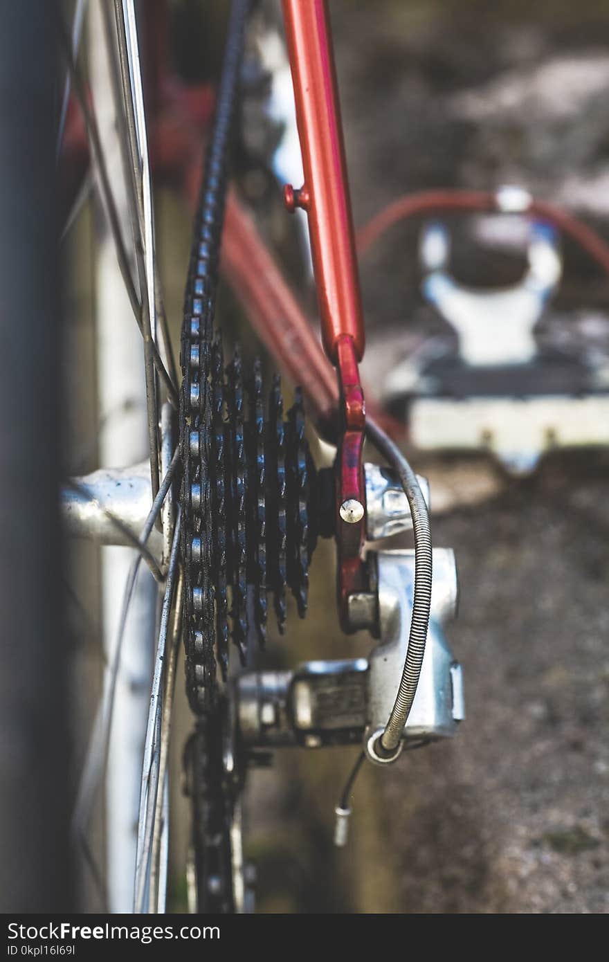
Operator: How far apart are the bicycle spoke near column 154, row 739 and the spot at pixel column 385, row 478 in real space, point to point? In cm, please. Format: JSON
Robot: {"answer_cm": 9.8}
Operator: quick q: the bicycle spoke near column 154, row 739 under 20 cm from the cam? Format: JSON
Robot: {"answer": false}
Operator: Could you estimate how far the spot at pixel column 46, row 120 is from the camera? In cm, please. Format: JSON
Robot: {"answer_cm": 30.1}
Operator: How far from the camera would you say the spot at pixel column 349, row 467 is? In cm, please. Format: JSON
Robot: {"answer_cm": 40.8}
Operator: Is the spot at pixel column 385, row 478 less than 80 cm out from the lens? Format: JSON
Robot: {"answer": true}
